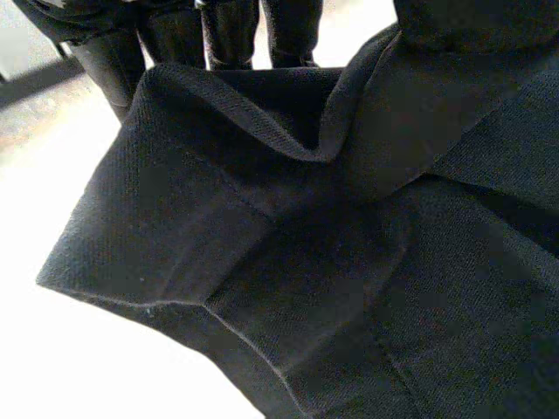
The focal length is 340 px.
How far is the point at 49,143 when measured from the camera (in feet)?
3.404

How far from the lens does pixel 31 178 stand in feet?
3.173

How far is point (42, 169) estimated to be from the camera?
98.3 centimetres

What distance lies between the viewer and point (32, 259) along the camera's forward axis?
33.06 inches

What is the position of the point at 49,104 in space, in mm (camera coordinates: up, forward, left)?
(358, 1122, 763)

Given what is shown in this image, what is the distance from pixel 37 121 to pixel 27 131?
45mm

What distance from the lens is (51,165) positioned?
0.993 m

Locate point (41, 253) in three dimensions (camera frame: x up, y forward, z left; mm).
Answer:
(-103, 848, 596)

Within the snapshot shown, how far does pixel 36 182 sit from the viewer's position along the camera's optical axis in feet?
3.151

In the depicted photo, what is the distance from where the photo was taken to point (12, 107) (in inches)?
43.69

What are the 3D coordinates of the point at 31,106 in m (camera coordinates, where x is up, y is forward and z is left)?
(0.347, 1.114, 0.818)

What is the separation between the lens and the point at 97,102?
1132 millimetres

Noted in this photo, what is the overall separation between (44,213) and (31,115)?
1.327ft

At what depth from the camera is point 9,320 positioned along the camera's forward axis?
0.764m
